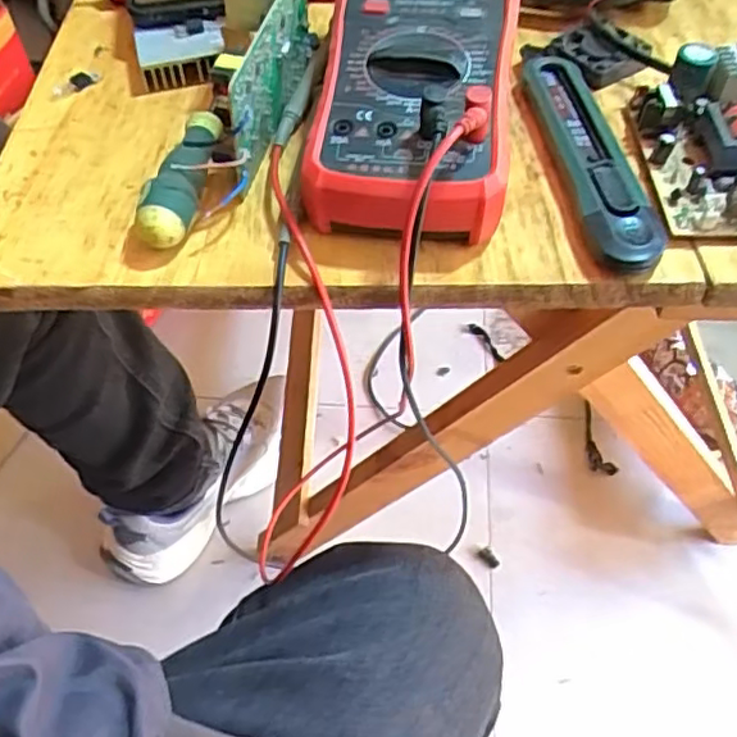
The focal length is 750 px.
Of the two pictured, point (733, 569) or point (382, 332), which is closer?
point (733, 569)

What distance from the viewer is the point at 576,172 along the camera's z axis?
34.6 cm

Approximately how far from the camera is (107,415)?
1.975ft

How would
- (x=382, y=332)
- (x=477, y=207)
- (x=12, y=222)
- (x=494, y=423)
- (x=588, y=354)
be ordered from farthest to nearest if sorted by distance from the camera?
(x=382, y=332) > (x=494, y=423) > (x=588, y=354) > (x=12, y=222) > (x=477, y=207)

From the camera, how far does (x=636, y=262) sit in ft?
1.018

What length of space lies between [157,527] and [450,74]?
565mm

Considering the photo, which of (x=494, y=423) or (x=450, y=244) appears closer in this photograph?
(x=450, y=244)

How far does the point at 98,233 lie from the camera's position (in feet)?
1.111

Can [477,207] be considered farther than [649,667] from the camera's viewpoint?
No

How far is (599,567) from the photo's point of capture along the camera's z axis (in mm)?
815

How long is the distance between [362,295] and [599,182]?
0.117 meters

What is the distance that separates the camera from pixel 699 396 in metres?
0.863

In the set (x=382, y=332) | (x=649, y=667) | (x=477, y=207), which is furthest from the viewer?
(x=382, y=332)

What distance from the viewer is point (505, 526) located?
33.22 inches

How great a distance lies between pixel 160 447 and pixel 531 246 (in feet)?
1.531

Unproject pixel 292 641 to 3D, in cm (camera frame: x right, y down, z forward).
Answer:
(-3.8, 13.7, 38.1)

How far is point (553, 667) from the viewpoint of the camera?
0.752 m

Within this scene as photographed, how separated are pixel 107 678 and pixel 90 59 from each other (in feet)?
1.080

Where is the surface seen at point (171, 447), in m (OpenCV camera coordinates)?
(-0.186, 0.074, 0.700)

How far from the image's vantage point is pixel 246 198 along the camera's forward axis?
349mm

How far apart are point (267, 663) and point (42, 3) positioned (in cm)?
127.1

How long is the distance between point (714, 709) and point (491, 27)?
2.197 feet

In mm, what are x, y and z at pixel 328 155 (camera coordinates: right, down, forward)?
(-17, -91, 316)
